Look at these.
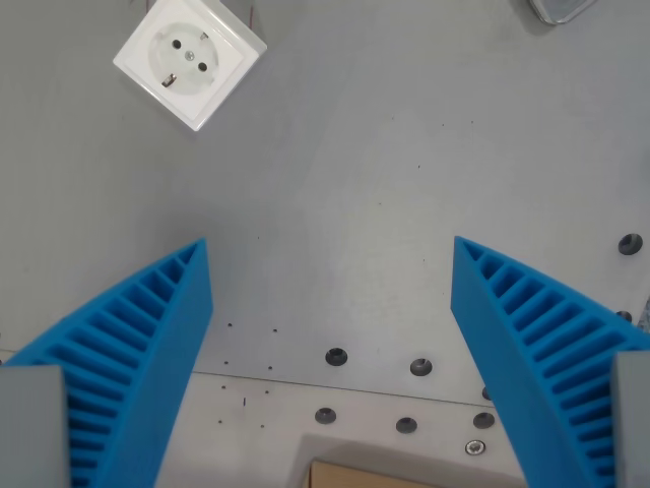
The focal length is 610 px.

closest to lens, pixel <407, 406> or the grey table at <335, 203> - The grey table at <335, 203>
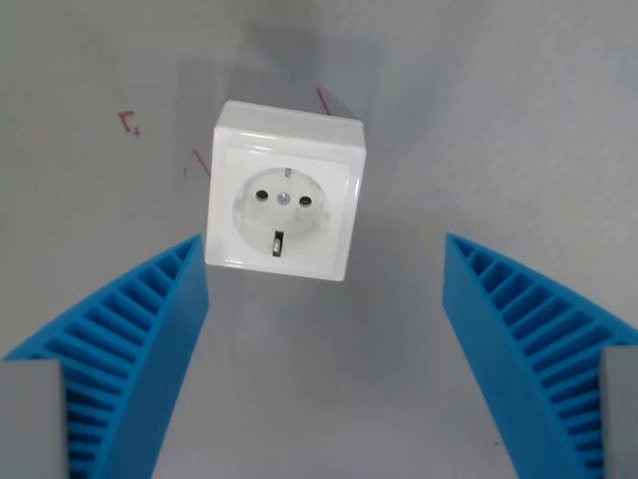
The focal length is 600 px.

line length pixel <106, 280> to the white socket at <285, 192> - 4.6 inches
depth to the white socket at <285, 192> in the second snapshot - 10.3 inches
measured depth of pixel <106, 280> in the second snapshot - 12.4 inches
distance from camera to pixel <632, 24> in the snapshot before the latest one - 15.6 inches
